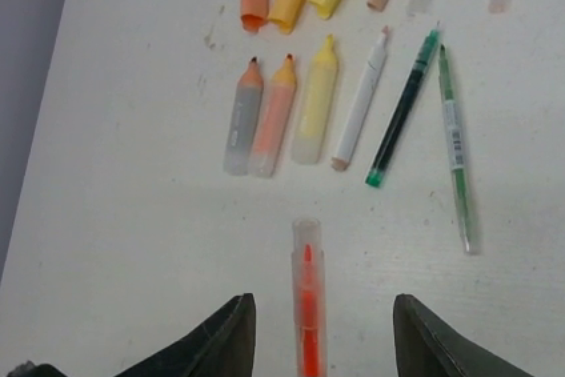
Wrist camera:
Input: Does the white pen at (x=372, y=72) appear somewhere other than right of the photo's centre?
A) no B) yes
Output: A
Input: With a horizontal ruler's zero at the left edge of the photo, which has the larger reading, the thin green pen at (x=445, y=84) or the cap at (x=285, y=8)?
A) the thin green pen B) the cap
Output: A
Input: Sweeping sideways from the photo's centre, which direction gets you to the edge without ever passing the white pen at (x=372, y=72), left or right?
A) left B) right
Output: A
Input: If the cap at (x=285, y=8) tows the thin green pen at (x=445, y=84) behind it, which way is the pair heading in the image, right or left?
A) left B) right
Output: A
